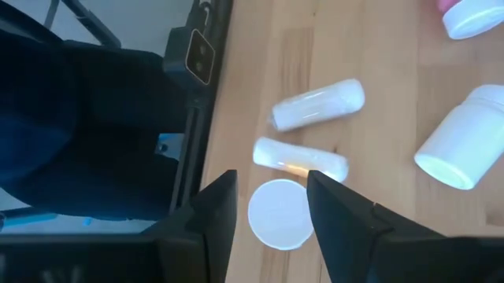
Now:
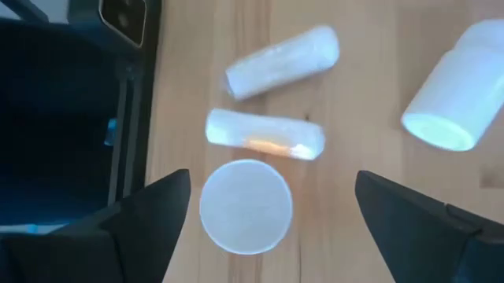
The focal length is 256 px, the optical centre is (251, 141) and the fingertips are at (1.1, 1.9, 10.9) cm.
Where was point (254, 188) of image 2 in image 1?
[288, 201]
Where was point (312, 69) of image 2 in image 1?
[341, 112]
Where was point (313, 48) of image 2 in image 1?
[341, 97]
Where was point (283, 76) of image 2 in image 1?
[317, 116]
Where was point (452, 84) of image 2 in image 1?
[456, 134]
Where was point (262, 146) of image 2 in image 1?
[296, 170]
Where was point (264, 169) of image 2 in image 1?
[297, 188]
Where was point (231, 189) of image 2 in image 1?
[272, 200]
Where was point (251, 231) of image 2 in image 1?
[283, 232]
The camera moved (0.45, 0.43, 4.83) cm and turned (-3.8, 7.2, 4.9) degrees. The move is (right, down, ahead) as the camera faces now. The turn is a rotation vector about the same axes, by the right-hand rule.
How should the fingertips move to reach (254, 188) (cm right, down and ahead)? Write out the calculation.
In image 1: (288, 201)
Lens distortion: small
With the camera's turn undone = (288, 201) rotated by (3.8, -7.2, -4.9) degrees = (259, 181)
Parallax in y = 181 − 188 = -7 px, too small to triangulate
Estimated depth ≈ 11.4 cm
Right of the camera = (x − centre x) × depth ÷ focal length = (254 − 251) × 11.4 ÷ 256 = 0.1 cm
Down from the camera = (y − centre y) × depth ÷ focal length = (188 − 141) × 11.4 ÷ 256 = 2.1 cm
From the fingertips = (right, down, depth) − fingertips = (0.1, 2.1, 11.4) − (1.1, 1.9, 10.9) = (-1.0, 0.2, 0.5) cm
Between the fingers? yes
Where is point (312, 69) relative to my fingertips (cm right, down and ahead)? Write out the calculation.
In image 1: (341, 112)
Lens distortion: small
With the camera's turn undone = (341, 112) rotated by (3.8, -7.2, -4.9) degrees = (304, 90)
Parallax in y = 90 − 69 = 21 px
Pixels from centre = 90 − 141 = -51 px
Depth = (focal length × move down − pixels from centre × move ahead) ÷ parallax = (256 × 0.43 − (-51) × 4.83) ÷ 21 = (110.08 − (-246.33)) ÷ 21 = 356.41 ÷ 21 = 17.0 cm
Right of the camera = (x − centre x) × depth ÷ focal length = (312 − 251) × 17.0 ÷ 256 = 4.1 cm
Down from the camera = (y − centre y) × depth ÷ focal length = (69 − 141) × 17.0 ÷ 256 = -4.8 cm
From the fingertips = (right, down, depth) − fingertips = (4.1, -4.8, 17.0) − (1.1, 1.9, 10.9) = (3.0, -6.7, 6.1) cm
Between the fingers? no
